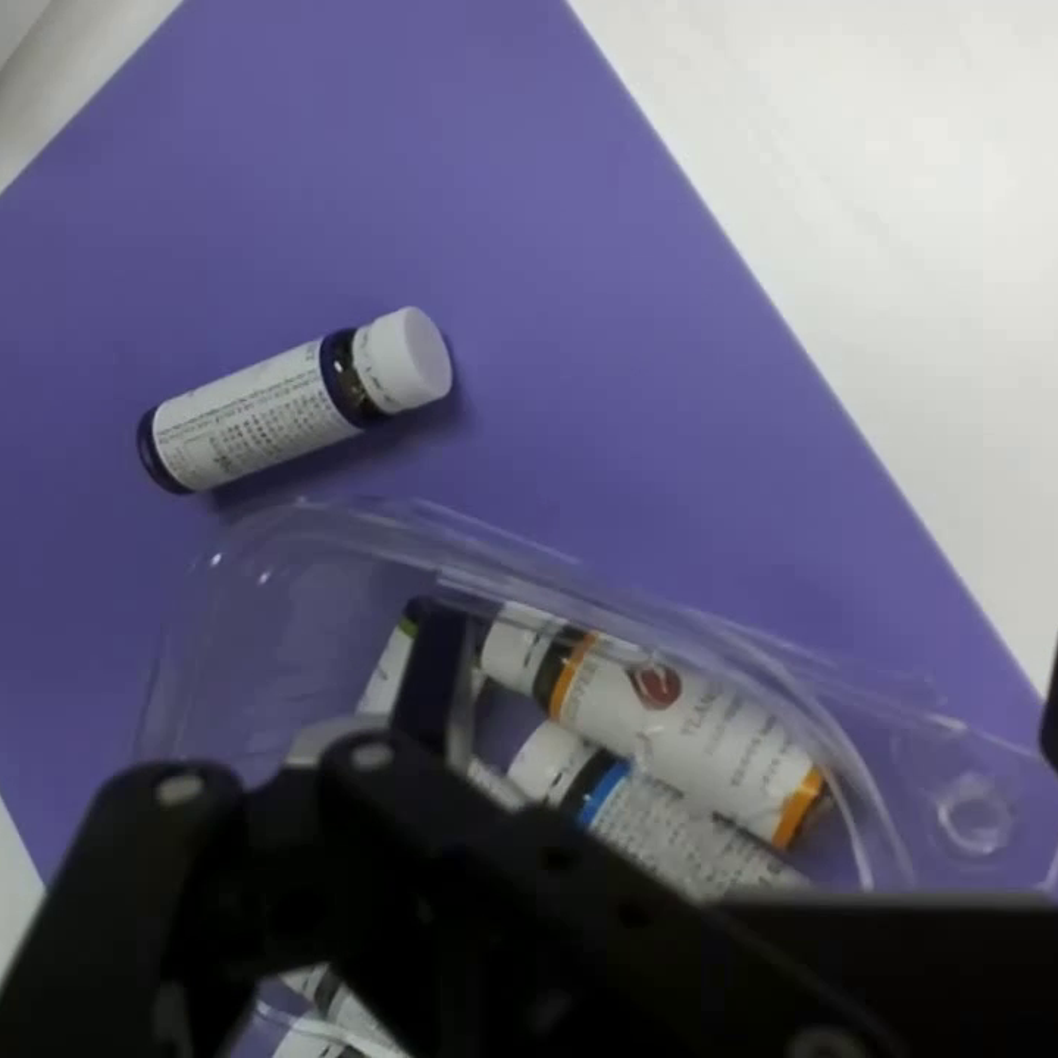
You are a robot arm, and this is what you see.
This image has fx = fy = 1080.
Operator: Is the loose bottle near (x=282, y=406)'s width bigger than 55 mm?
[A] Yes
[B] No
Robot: [B]
